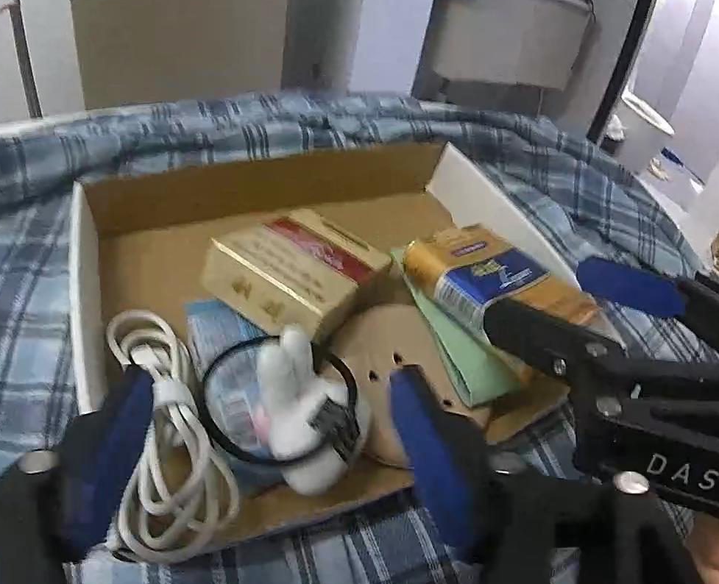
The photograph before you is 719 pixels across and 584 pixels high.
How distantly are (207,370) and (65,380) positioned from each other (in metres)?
0.078

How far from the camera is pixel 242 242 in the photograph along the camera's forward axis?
7.23 inches

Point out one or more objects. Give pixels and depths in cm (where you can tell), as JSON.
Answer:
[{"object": "coiled white cable", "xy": [167, 450]}, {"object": "shallow brown cardboard box", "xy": [259, 193], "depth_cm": 25.8}]

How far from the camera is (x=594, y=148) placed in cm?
35.7

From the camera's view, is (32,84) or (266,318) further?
(32,84)

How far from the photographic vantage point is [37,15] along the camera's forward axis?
37.78 inches

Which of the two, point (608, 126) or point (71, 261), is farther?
point (608, 126)

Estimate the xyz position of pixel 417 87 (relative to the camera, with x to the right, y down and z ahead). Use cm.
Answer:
(28.5, -88.6, 184.7)

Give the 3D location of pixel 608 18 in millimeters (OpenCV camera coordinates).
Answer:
(1167, -1126, 1495)

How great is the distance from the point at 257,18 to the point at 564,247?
95.8 cm

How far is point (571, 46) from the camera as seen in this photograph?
1512mm

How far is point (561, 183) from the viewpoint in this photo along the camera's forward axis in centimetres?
36.5

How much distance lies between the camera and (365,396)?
0.186 m

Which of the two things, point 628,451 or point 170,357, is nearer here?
point 628,451

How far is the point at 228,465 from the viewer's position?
14.8 centimetres

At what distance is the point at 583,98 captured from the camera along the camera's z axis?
5.880ft

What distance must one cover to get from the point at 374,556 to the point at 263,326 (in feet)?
0.344

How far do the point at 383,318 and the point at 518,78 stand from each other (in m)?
1.693
